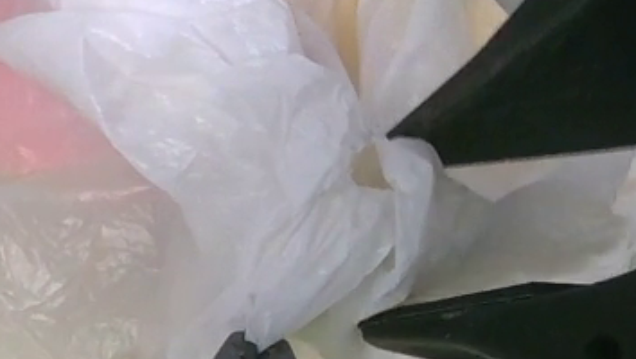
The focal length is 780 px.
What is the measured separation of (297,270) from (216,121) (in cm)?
3.3

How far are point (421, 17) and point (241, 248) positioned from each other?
84 mm

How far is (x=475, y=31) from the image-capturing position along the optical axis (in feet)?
0.68

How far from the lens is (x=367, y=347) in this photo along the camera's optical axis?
6.68 inches

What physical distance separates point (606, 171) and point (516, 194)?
0.095ft

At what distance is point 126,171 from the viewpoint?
0.17 m

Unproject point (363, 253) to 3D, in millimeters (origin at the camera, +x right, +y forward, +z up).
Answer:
(9, 150, -15)

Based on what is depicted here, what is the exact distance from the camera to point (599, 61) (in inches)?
5.55

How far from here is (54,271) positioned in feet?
0.59

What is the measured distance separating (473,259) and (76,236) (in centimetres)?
9.2

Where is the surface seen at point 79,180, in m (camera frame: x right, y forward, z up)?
(-0.055, 0.179, 0.000)

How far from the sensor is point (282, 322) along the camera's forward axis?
0.14m

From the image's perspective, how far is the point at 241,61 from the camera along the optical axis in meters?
0.15

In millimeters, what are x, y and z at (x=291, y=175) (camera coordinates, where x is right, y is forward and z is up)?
(-5, 149, 1)

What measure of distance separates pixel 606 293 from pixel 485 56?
2.38 inches

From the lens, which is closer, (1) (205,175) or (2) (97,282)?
(1) (205,175)

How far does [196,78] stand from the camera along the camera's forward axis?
151 millimetres

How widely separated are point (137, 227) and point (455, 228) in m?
0.07

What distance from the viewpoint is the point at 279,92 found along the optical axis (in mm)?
153

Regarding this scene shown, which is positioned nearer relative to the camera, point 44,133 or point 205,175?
point 205,175

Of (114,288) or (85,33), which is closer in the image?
(85,33)
